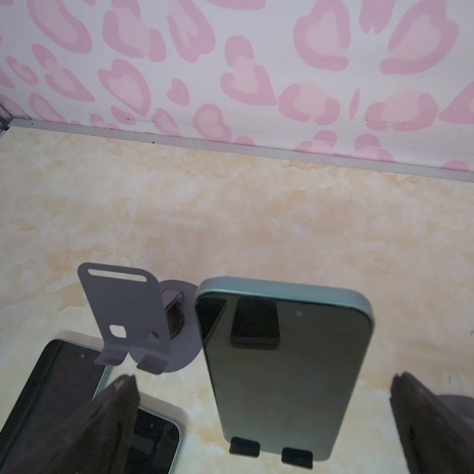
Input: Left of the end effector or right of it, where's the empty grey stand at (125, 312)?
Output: For the empty grey stand at (125, 312), it's left.
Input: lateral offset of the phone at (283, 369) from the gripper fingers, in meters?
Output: 0.011m right or so.
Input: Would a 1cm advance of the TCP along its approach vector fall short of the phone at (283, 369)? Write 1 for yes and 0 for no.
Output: 1
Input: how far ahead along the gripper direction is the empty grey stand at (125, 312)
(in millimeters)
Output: About 90mm.
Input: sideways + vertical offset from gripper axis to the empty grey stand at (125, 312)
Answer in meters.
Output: It's 0.098m left and 0.046m down in the gripper's frame.
